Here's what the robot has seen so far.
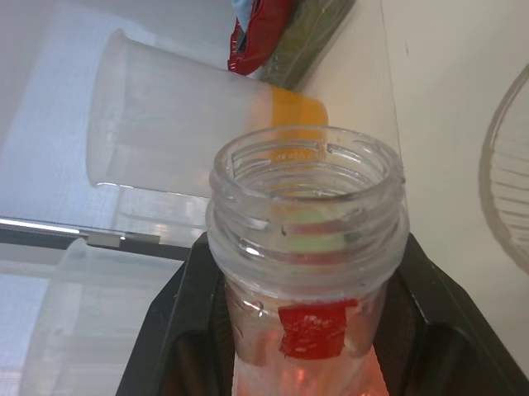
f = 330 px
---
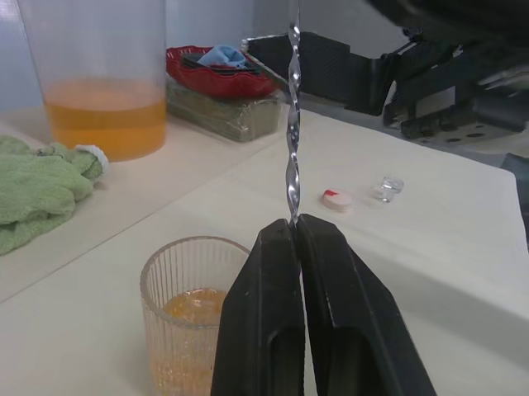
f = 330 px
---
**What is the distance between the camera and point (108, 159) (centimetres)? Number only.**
44

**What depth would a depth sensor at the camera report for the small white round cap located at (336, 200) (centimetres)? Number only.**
42

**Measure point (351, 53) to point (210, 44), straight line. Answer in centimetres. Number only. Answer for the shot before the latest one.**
63

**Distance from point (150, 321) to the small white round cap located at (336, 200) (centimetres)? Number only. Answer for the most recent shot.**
30

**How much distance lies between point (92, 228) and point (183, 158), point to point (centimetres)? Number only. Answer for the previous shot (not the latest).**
45

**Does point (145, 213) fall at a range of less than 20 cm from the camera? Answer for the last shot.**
No.

